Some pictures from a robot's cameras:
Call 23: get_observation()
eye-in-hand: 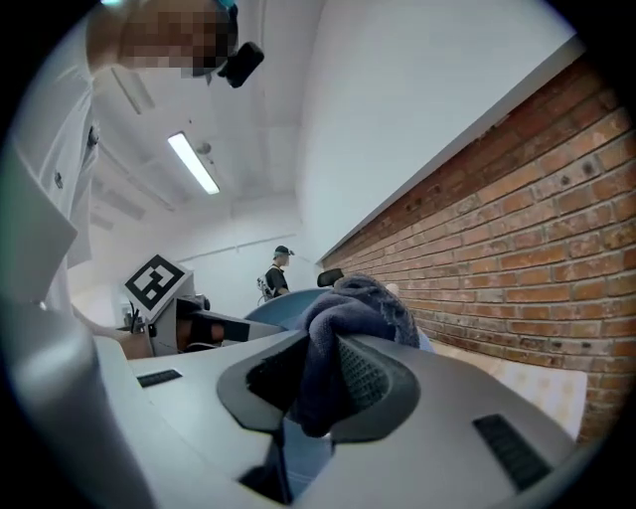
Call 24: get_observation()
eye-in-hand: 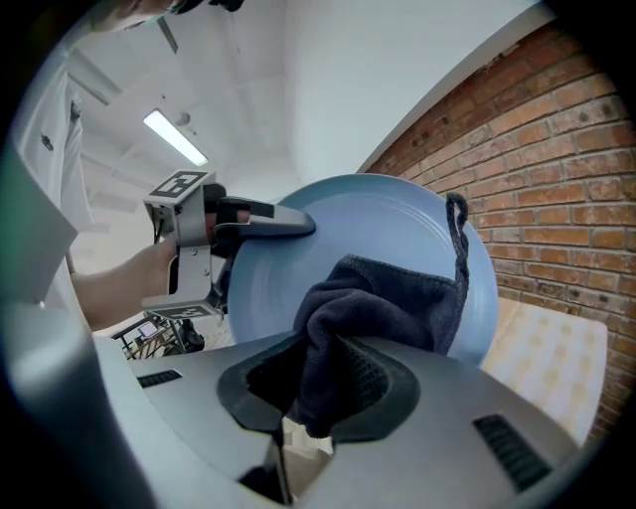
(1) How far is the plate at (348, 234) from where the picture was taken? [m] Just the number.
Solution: 0.17
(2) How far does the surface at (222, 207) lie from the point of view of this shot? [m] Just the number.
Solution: 0.14
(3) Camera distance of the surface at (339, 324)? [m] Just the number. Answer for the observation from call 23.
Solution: 0.10
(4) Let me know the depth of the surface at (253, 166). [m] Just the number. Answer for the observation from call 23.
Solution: 2.39
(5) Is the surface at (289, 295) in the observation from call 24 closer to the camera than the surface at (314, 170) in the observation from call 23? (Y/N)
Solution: Y
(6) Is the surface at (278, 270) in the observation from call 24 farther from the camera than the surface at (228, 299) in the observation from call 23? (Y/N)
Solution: N
